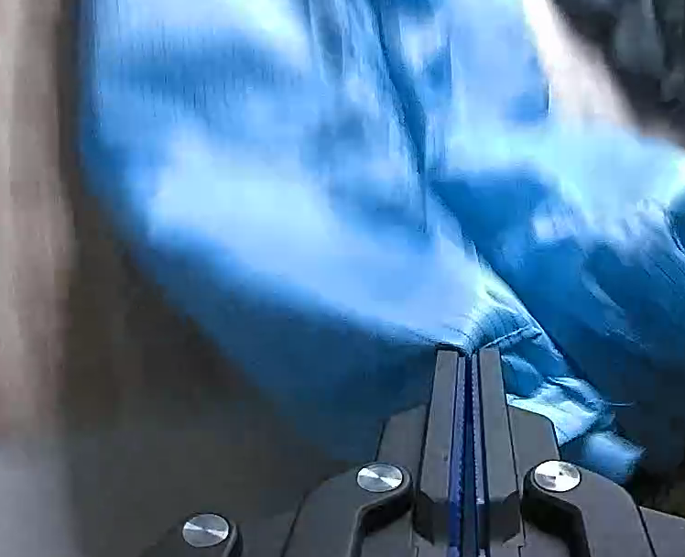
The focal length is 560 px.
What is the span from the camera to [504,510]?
0.076m

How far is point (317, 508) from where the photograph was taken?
0.077 m

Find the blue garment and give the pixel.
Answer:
(295, 72)

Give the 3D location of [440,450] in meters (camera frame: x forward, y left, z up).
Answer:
(0.089, -0.015, -0.028)

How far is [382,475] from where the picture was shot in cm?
8.3

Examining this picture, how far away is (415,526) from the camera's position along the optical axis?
0.255 ft

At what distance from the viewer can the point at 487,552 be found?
71 mm

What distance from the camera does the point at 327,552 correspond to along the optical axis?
6.8cm

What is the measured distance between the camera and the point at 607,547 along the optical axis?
61 millimetres

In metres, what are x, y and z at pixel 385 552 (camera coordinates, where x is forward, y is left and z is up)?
(0.073, -0.004, -0.039)

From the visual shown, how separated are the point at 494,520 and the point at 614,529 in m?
0.018

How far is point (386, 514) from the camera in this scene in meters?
0.079

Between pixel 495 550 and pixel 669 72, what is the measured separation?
1.687 feet
